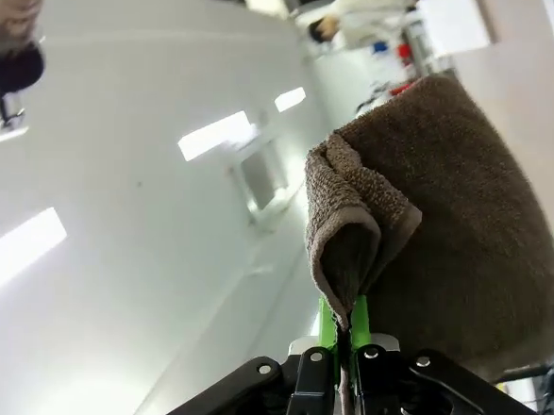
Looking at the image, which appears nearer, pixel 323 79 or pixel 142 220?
pixel 142 220

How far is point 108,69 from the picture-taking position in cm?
193.4

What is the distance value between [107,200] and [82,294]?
555 mm

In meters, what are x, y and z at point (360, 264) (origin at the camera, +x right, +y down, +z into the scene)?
(0.029, 0.020, 0.119)

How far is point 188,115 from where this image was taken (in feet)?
8.515

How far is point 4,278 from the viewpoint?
1146 mm

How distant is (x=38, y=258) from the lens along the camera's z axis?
52.53 inches

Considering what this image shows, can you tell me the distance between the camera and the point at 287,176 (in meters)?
3.875

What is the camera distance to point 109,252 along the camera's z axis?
1.721 metres

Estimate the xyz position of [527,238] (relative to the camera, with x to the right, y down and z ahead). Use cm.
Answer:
(11.5, 1.3, 12.9)

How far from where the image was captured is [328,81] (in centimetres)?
554.2

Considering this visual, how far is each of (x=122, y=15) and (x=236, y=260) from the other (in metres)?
2.121

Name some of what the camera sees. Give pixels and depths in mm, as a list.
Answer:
- cloth [450, 224]: 138 mm

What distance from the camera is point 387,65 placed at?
5074 mm

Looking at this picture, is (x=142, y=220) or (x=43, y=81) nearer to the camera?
(x=43, y=81)

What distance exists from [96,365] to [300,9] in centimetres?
577.9

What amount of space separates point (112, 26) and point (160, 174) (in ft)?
3.740

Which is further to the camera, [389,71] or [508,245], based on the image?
[389,71]
